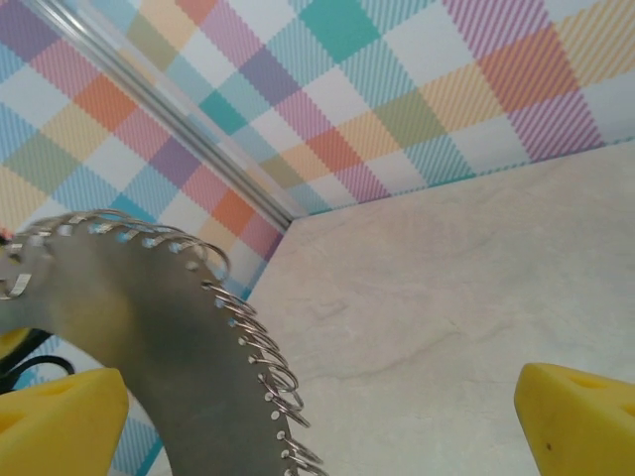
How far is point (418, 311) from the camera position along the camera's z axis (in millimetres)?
514

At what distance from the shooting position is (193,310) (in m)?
0.15

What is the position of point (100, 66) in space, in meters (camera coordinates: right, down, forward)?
(-0.430, -0.350, 0.783)

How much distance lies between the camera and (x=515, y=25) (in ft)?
1.42

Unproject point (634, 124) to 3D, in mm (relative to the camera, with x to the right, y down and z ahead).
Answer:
(383, -137, 460)

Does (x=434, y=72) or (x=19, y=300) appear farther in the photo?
(x=434, y=72)

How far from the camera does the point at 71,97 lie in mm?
749

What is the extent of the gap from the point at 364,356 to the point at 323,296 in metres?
0.17

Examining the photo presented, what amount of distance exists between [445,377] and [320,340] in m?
0.23

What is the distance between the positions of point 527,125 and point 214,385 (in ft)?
1.76

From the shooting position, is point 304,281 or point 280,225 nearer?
point 304,281

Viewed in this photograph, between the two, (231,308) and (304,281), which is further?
(304,281)

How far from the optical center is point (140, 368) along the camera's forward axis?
14.0cm

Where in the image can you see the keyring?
[169,337]

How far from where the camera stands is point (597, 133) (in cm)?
48.6

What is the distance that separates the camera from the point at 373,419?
0.45m

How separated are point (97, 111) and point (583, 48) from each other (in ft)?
2.66

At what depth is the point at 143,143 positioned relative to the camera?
2.711 feet
